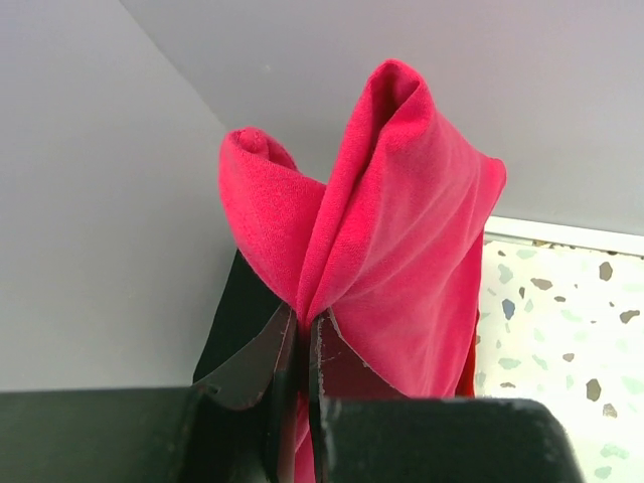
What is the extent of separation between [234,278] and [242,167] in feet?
1.14

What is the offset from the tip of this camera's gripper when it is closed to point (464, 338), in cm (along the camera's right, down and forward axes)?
(9.5, 3.5, 10.1)

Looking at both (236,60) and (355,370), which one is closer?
(355,370)

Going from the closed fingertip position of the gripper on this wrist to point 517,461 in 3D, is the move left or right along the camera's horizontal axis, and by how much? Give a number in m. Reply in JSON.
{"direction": "right", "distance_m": 0.023}

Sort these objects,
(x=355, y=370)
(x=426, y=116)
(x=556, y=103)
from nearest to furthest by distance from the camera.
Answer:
(x=355, y=370)
(x=426, y=116)
(x=556, y=103)

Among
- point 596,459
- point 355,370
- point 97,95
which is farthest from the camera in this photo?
point 596,459

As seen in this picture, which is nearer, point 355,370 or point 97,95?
point 355,370

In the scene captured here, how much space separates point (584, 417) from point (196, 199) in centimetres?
44.8

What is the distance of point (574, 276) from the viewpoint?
405mm

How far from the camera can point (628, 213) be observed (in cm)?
37.4

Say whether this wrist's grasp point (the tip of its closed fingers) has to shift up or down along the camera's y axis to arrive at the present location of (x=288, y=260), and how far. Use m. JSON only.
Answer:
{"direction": "up", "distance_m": 0.020}

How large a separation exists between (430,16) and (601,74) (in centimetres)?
11.2

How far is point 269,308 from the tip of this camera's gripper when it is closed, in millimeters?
273

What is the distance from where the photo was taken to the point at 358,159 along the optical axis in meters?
0.12

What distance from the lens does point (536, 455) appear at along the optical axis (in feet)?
0.10

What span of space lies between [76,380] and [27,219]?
0.15m

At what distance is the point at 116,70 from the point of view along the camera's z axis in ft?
1.05

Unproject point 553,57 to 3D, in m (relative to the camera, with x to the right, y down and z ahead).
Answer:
(0.138, -0.115, 0.238)

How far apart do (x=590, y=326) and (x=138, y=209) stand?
454mm

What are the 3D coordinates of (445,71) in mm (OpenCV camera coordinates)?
(82, -122, 275)

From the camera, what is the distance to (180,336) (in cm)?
44.4

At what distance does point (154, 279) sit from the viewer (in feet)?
1.31

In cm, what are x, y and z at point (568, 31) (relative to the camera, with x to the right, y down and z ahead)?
(13.5, -12.0, 21.9)

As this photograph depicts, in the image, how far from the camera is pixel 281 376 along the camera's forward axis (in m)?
0.08

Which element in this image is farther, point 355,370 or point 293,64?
point 293,64

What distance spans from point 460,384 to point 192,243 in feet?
1.05

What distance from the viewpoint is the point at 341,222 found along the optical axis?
114 millimetres
